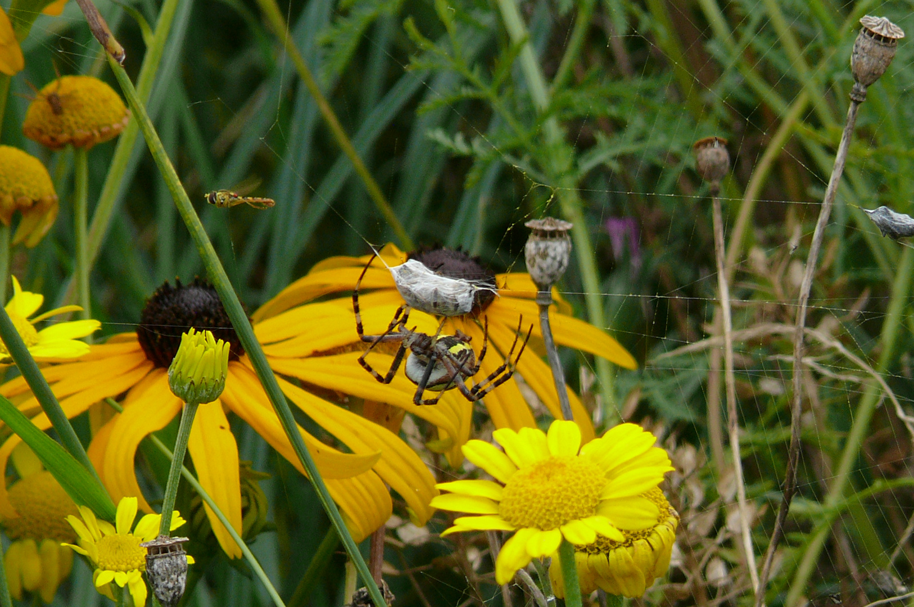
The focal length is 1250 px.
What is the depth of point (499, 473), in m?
0.190
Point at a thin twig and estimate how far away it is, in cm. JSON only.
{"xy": [731, 389], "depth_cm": 23.9}
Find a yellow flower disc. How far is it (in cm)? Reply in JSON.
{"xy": [552, 493], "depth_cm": 17.9}
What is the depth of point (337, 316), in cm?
25.2
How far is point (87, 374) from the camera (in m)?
0.239
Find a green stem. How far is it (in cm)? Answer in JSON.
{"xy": [80, 226], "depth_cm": 25.3}
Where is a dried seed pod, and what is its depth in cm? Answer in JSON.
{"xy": [873, 52], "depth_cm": 20.6}
